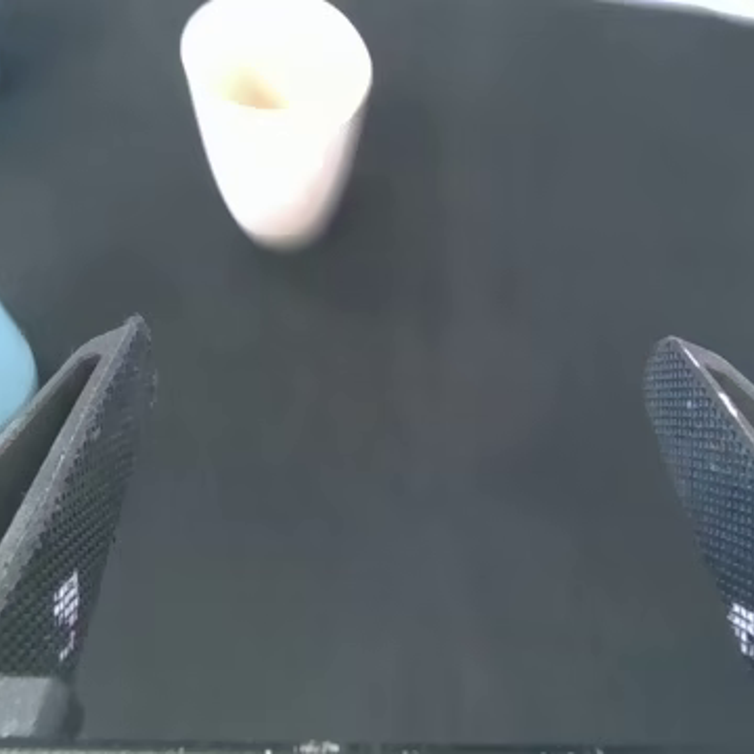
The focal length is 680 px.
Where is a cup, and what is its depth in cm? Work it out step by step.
Location: (275, 53)
Edges: (200, 125), (359, 125)
Size in pixels = 359 − 200 = 159 px
Actual size ≈ 7.0 cm
Depth = focal length × actual size / size in pixels = 680 × 7.0 / 159 = 29.9 cm
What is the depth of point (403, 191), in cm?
39.7
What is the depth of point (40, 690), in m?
0.064
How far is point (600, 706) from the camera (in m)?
0.292
